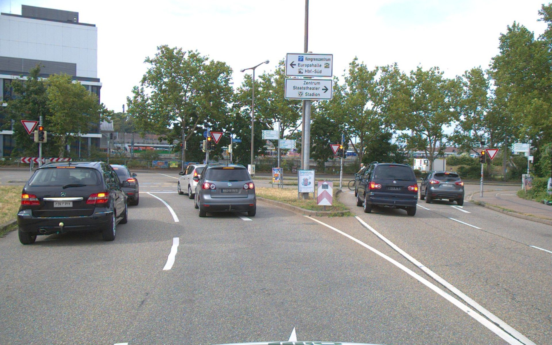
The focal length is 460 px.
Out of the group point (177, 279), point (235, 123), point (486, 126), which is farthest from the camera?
point (486, 126)

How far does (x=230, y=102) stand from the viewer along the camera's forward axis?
170 ft

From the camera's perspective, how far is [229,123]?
54627 millimetres

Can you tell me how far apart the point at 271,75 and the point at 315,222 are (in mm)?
41957

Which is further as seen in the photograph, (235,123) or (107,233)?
(235,123)

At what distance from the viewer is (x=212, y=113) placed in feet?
164

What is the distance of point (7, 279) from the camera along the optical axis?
6591 millimetres

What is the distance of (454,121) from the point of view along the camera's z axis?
62.9m

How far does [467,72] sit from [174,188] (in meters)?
56.9

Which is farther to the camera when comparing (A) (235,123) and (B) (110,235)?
(A) (235,123)

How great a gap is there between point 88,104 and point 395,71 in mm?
36336

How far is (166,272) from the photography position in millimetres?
6932

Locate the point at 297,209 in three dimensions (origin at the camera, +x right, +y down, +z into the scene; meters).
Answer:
(0.57, 1.29, 15.98)

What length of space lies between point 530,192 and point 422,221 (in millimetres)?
18451

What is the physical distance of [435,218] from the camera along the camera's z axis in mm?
15371

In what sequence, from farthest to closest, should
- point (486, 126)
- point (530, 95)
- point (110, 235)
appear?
point (486, 126), point (530, 95), point (110, 235)

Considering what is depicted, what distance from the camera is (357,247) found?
9268 mm

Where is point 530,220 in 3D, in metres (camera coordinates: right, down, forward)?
(8.99, 1.72, 16.67)

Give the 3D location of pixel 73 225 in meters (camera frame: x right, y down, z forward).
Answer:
(-3.98, 1.02, 8.93)

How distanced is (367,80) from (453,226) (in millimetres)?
49549

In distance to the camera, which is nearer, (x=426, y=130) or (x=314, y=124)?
(x=314, y=124)

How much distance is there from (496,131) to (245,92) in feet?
143

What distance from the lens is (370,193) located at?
1580 centimetres
